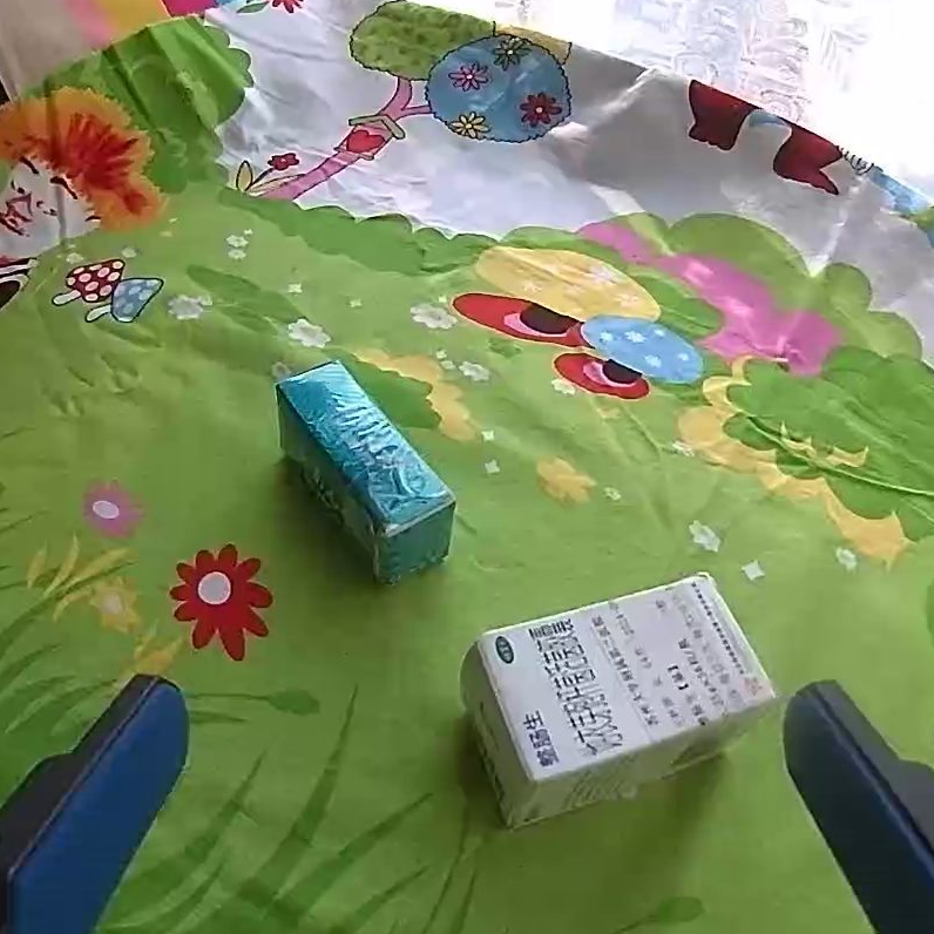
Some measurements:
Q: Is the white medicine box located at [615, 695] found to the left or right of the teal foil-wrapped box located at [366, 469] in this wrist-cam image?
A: Right.
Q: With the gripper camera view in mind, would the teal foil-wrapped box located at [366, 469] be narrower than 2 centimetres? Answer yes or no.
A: No.
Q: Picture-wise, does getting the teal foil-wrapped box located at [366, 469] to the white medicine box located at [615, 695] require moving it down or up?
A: Down.
